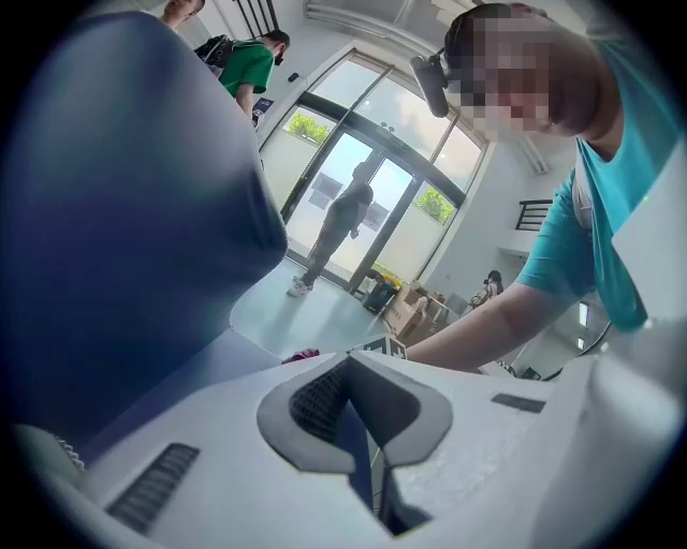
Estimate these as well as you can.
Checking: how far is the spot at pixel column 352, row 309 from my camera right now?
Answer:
around 224.5 cm
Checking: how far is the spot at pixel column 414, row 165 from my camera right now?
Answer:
around 240.7 cm
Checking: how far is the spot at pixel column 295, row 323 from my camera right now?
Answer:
around 132.7 cm
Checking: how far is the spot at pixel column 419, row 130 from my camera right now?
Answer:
around 230.7 cm
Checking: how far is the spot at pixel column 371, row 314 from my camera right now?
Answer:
around 242.8 cm
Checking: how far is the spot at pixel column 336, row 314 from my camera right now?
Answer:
around 186.2 cm
